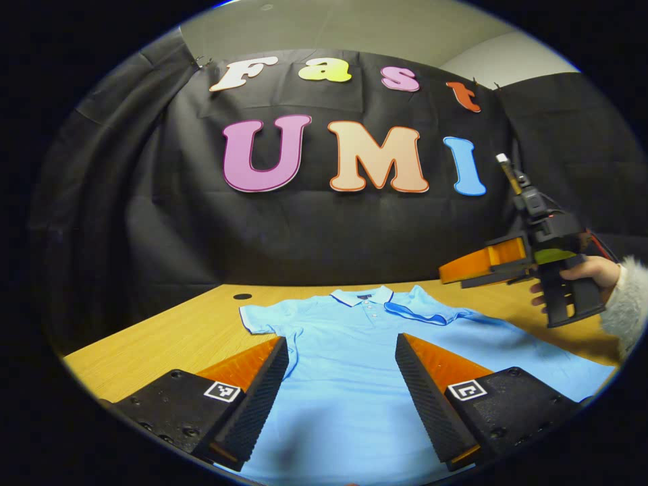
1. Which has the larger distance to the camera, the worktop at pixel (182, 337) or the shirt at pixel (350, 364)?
The worktop.
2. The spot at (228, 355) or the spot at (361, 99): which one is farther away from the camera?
The spot at (361, 99).
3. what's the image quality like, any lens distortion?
fairly clear, with strong fisheye distortion
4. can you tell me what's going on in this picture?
a light blue collared shirt is spread on a wooden table in front of a black cloth with colorful letters, while a hand holds a black and orange gripper on the right.
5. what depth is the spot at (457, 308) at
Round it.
~34 cm.
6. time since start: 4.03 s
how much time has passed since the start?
4.03 s
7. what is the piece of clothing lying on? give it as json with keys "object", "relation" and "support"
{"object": "light blue shirt", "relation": "on", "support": "wooden table"}
